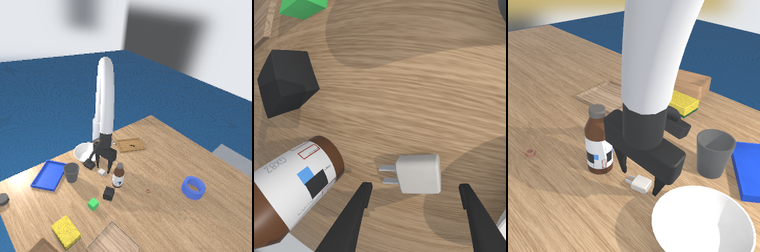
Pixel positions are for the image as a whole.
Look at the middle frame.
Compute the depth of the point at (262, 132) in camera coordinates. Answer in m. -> 0.22 meters
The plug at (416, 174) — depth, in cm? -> 9 centimeters
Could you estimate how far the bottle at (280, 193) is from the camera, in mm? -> 79 millimeters
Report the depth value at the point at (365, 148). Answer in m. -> 0.13 meters
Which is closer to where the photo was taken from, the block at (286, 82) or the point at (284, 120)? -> the block at (286, 82)
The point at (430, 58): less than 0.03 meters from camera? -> no
